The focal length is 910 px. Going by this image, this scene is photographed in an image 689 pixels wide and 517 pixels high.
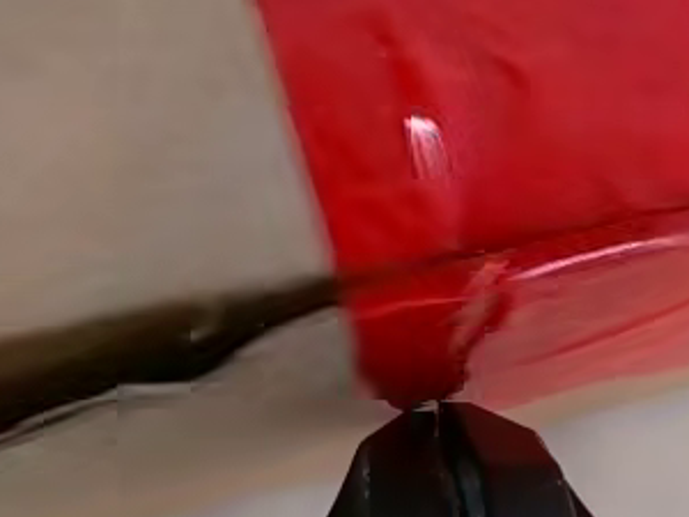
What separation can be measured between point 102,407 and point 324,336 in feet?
0.061

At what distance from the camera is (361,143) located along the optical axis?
0.078 meters

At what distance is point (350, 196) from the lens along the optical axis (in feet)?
0.248

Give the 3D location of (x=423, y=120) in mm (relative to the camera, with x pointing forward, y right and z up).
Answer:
(79, 7, 12)

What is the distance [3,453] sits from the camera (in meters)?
0.076

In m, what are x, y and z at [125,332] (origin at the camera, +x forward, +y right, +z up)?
(0.073, -0.018, -0.006)

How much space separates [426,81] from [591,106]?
0.015 meters

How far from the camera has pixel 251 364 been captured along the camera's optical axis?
0.247 feet

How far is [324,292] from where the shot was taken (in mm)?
73

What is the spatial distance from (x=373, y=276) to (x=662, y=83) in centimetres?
3.3

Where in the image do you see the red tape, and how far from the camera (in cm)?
[517, 109], 8.0 cm

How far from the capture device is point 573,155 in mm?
77

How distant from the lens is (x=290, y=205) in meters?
0.076

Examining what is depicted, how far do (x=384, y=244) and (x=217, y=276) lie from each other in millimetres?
14

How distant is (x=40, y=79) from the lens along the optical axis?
8.4 cm
